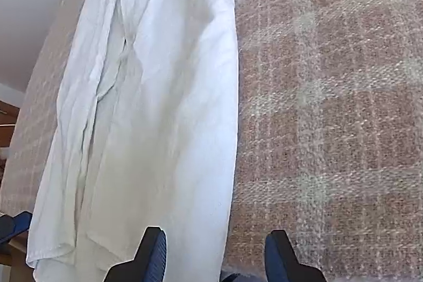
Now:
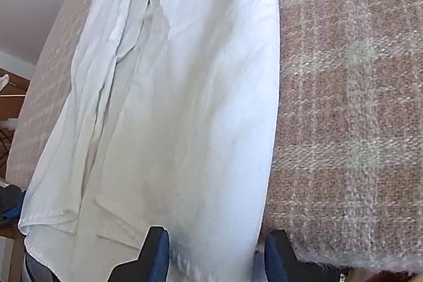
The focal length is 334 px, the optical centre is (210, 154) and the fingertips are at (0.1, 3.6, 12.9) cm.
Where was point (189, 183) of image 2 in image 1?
[161, 219]
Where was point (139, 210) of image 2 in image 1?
[124, 244]
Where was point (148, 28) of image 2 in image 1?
[124, 70]
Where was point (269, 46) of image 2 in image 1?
[228, 90]
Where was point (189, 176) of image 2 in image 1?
[159, 212]
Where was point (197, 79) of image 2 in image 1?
[167, 122]
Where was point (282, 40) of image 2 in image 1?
[241, 82]
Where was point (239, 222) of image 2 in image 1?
[203, 253]
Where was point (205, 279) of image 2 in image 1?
out of view
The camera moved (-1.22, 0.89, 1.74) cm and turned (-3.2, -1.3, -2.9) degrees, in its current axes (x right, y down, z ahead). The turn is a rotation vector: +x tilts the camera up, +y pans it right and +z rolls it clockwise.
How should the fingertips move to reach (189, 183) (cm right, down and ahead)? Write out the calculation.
Same point in image 1: (161, 219)
Lens distortion: small
With the camera's turn undone = (161, 219) rotated by (3.2, 1.3, 2.9) degrees = (166, 197)
Disparity in x = 166 - 189 = -23 px
Pixels from centre = 166 - 210 = -44 px
Depth = (focal length × move right - pixels from centre × move ahead) / disparity = (334 × (-1.22) - (-44) × 1.74) / (-23) = (-407.48 - (-76.56)) / (-23) = -330.92 / (-23) = 14.4 cm
Right of the camera = (x - centre x) × depth / focal length = (189 - 210) × 14.4 / 334 = -0.9 cm
Down from the camera = (y - centre y) × depth / focal length = (183 - 154) × 14.4 / 334 = 1.3 cm
Offset = (right, down, depth) - fingertips = (-0.9, 1.3, 14.4) - (0.1, 3.6, 12.9) = (-1.0, -2.3, 1.5) cm
Between the fingers? no
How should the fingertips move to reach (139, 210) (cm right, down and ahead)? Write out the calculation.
Same point in image 1: (124, 244)
Lens distortion: too large to triangulate
Depth ≈ 16.7 cm
Right of the camera ≈ -3.7 cm
Down from the camera ≈ 2.9 cm
Offset = (right, down, depth) - fingertips = (-3.7, 2.9, 16.7) - (0.1, 3.6, 12.9) = (-3.8, -0.7, 3.8) cm
Between the fingers? no
